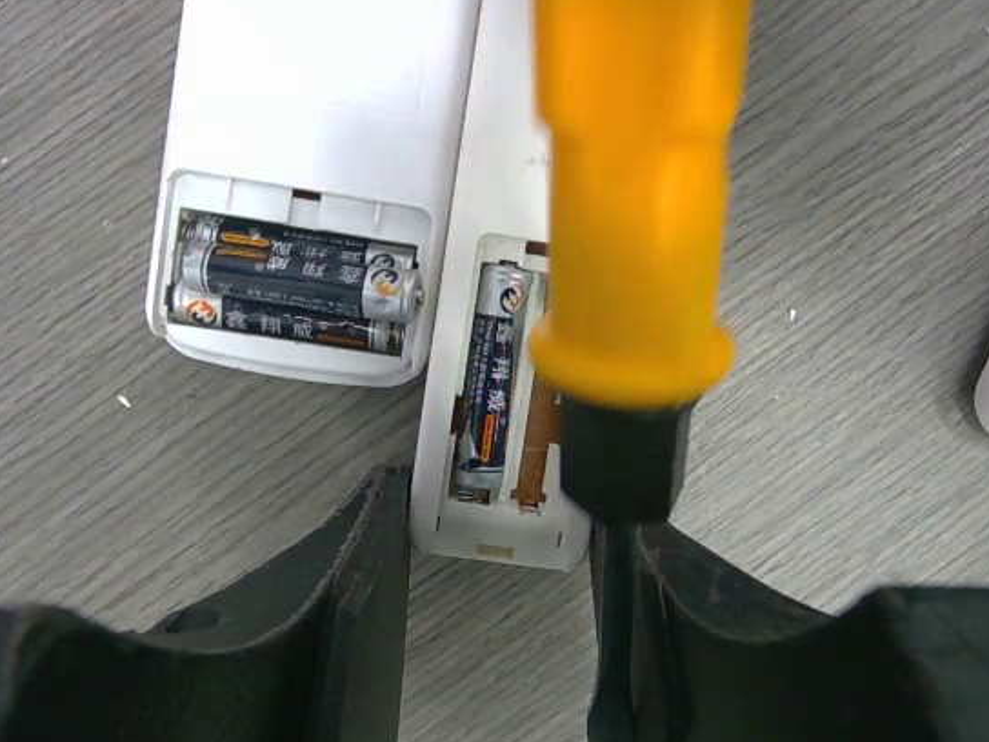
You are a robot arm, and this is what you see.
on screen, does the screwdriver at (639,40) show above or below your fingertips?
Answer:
Above.
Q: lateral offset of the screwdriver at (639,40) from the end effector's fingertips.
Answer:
Right 1.2 centimeters.
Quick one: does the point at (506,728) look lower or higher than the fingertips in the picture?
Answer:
Lower.
